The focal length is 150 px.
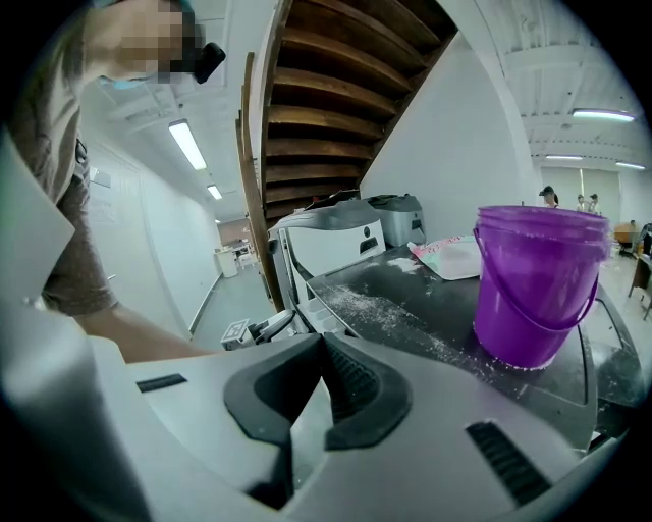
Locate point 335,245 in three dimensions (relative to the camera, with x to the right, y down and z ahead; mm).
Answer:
(43, -64, 656)

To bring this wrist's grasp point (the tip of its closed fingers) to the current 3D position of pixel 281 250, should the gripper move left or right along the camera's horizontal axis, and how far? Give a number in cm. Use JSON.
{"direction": "left", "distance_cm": 24.7}

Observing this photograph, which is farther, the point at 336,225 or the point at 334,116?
the point at 334,116

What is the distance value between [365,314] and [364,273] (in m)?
0.19

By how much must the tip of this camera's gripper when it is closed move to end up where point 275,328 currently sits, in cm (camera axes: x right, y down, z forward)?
(-10.0, 9.4, 19.8)

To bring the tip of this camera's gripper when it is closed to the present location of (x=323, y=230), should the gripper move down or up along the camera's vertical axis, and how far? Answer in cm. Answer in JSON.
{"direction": "up", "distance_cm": 17.6}

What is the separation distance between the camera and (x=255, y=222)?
60.05 inches

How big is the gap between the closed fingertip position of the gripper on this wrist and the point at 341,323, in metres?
0.16

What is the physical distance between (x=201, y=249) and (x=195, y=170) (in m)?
1.66

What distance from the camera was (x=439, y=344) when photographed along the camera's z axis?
0.16 meters

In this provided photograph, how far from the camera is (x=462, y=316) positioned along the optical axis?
0.19 meters

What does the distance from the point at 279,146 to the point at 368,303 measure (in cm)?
134.8

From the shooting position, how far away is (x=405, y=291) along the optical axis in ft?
0.99

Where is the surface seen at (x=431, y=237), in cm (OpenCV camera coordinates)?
(92.1, -20.1, 117.7)

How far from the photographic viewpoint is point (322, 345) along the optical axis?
0.10m

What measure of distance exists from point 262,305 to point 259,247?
3.246 feet

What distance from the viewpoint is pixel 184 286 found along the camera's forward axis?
1746 millimetres

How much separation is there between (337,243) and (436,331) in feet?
1.70

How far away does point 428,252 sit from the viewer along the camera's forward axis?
0.38 m

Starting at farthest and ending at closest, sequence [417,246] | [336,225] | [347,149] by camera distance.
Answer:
[347,149] > [336,225] > [417,246]

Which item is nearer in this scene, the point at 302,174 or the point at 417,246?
the point at 417,246

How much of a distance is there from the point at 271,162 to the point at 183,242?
2165 millimetres

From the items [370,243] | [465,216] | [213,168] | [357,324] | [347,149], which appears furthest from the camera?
[213,168]

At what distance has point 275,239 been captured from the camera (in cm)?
89.6

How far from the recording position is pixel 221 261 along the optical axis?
3.71 meters

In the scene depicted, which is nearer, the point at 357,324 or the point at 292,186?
the point at 357,324

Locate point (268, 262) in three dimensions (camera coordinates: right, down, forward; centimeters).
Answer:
(-63.6, 2.6, 165.1)
